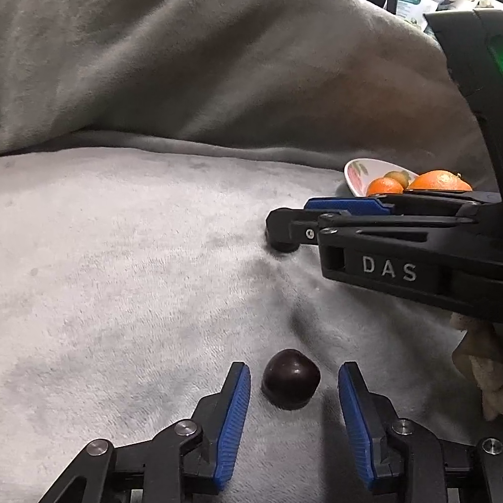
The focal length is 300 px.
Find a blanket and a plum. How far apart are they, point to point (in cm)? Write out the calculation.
Blanket: at (80, 310), depth ~ 11.9 cm
Plum: at (290, 379), depth ~ 11.9 cm
Offset across the image ~ 10.5 cm
Depth offset = 11.9 - 11.9 = 0.0 cm
Total distance = sqrt(offset across the image**2 + depth offset**2) = sqrt(10.5**2 + 0.0**2) = 10.5 cm
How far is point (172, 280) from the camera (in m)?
0.151
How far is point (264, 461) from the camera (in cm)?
10.6
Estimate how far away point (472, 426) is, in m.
0.143
